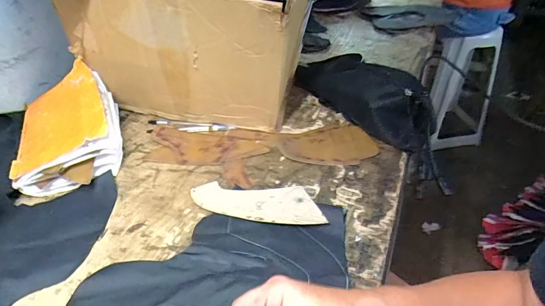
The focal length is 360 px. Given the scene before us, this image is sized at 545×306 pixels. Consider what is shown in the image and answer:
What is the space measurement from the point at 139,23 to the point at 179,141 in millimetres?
192

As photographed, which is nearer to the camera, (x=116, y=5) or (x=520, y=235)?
(x=116, y=5)

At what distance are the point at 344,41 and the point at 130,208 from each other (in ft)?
2.279

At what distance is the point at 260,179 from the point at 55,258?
0.916 feet

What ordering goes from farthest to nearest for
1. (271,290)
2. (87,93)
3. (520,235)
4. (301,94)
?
(520,235) > (301,94) > (87,93) > (271,290)

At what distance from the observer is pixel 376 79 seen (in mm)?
637

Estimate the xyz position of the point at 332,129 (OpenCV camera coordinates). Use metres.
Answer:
(0.106, -0.041, 0.645)

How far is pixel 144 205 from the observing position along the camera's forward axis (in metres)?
0.506

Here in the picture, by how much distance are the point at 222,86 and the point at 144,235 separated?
0.256 meters

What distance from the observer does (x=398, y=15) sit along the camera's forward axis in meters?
1.056

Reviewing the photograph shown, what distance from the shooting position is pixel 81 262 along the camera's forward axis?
43.4 centimetres

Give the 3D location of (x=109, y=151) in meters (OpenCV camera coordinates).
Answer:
(-0.233, -0.002, 0.521)

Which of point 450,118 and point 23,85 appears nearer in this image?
point 23,85

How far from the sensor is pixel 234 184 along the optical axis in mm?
542

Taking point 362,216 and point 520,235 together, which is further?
point 520,235

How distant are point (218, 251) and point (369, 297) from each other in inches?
7.57

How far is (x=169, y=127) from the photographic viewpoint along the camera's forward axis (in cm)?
63.1

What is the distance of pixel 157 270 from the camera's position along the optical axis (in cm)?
42.5

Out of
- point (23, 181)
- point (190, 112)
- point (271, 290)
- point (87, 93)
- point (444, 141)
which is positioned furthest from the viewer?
point (444, 141)

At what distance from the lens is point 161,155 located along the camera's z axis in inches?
22.89

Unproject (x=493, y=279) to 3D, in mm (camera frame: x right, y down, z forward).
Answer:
(216, 124, 358)

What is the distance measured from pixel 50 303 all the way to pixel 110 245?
8.4 cm

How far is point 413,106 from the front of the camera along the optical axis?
1.981 feet
